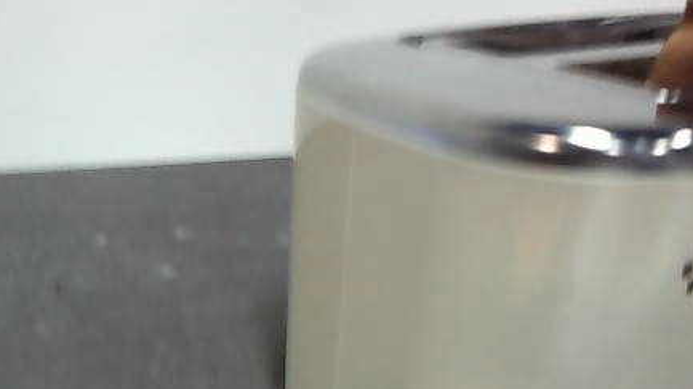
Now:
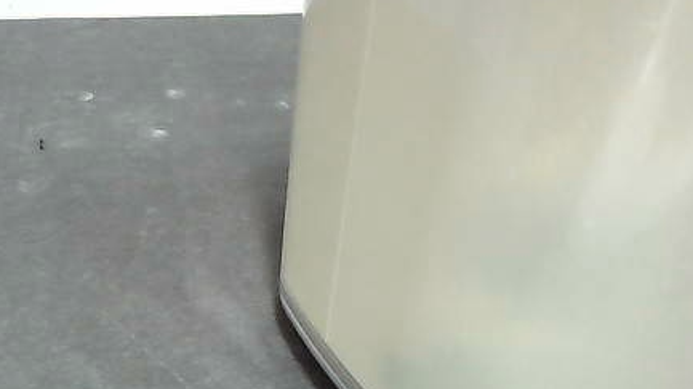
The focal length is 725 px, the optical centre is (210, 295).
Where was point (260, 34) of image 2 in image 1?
[259, 177]
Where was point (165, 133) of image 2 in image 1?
[174, 272]
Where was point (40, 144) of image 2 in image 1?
[57, 287]
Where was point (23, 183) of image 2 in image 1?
[40, 324]
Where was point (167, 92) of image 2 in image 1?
[175, 233]
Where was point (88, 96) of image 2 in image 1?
[102, 240]
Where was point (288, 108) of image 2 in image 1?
[289, 246]
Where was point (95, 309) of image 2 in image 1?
out of view
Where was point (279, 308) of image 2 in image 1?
out of view
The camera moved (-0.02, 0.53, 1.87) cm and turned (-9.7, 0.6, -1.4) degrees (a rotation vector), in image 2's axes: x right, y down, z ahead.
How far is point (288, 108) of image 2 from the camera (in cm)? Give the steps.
In image 1: (289, 246)
Lens distortion: small
Corrected for the turn = (289, 246) rotated by (9.7, -0.6, 1.4) degrees = (286, 122)
Disparity in y = 122 - 108 = 14 px
Pixels from centre = 122 - 295 = -173 px
Depth = (focal length · move down - pixels from centre · move ahead) / disparity = (725 · 0.53 - (-173) · 1.87) / 14 = (384.25 - (-323.51)) / 14 = 707.76 / 14 = 50.6 cm
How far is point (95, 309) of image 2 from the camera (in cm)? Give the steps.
In image 1: out of view, so can't triangulate
Depth ≈ 32.2 cm
